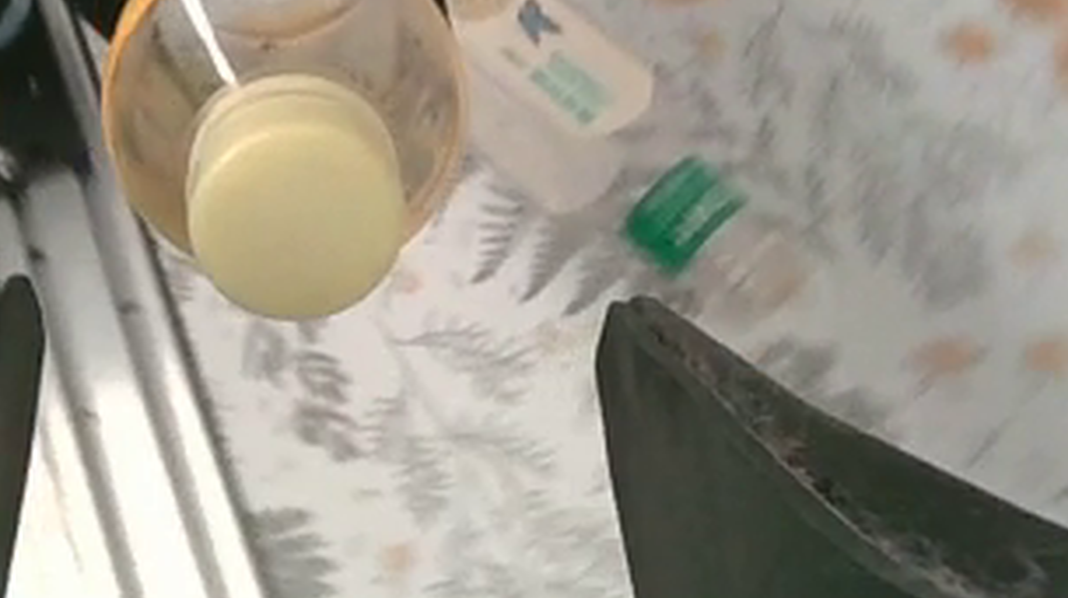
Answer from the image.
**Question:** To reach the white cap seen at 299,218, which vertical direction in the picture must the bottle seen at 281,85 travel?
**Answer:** Down.

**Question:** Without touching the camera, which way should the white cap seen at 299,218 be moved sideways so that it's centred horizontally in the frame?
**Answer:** Right.

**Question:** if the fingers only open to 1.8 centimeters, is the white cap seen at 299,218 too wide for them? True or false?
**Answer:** True.

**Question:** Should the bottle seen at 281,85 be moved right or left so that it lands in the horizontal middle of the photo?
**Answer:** Right.

